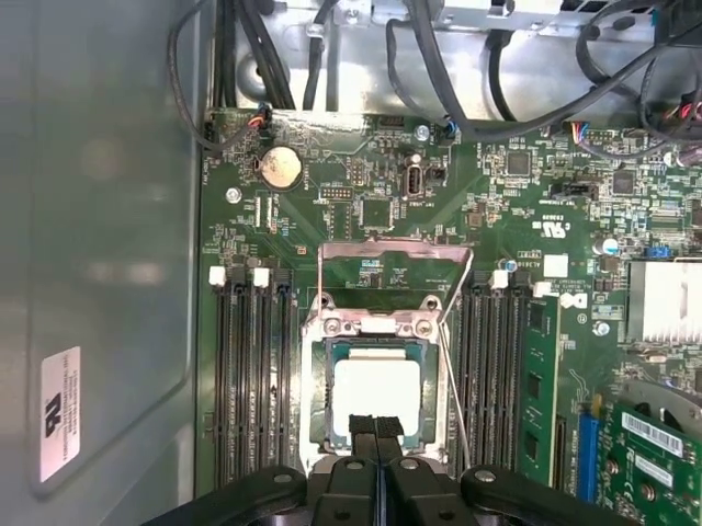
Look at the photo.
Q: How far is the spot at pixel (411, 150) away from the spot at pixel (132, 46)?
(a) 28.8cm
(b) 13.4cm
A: (b) 13.4cm
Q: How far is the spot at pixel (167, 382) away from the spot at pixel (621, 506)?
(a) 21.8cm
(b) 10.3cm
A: (a) 21.8cm
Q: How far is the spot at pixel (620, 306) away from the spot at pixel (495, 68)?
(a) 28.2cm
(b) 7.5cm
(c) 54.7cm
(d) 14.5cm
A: (d) 14.5cm
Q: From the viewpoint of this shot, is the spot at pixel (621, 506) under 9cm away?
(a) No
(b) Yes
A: (a) No
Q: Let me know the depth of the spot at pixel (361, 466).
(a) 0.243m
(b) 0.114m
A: (b) 0.114m
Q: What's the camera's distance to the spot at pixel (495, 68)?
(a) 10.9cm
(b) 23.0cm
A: (b) 23.0cm
